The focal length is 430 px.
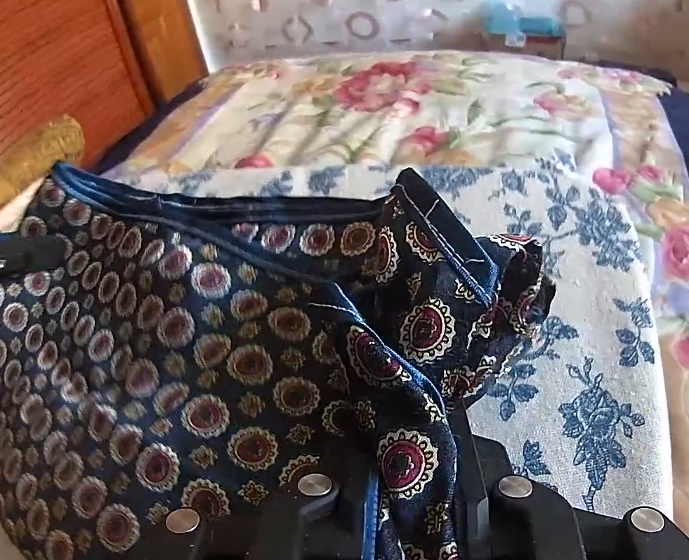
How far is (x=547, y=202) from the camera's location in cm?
20.9

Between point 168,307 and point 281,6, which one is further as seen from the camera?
point 281,6

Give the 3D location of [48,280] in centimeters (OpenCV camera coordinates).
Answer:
(-16.3, -0.1, 19.6)

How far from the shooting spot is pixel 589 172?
2.090 ft

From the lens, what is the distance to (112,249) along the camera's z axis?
0.624ft

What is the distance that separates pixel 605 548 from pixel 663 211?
0.687 metres

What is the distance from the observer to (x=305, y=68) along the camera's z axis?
47.30 inches

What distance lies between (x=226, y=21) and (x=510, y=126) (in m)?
1.777

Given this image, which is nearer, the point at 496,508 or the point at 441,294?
the point at 496,508

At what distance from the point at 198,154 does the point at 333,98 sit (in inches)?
13.94

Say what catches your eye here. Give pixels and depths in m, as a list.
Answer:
- pink floral blanket (423,107): 0.882 m
- garment (156,360): 0.165 m

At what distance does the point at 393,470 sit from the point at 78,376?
16.0 cm

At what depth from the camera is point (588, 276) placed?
17.0 centimetres

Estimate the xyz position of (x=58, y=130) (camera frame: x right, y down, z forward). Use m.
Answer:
(-0.345, -0.174, 0.408)

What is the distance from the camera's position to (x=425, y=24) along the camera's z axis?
1.629 m

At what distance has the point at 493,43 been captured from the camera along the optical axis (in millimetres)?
1426

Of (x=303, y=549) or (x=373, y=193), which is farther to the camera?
(x=373, y=193)

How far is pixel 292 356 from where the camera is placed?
153mm
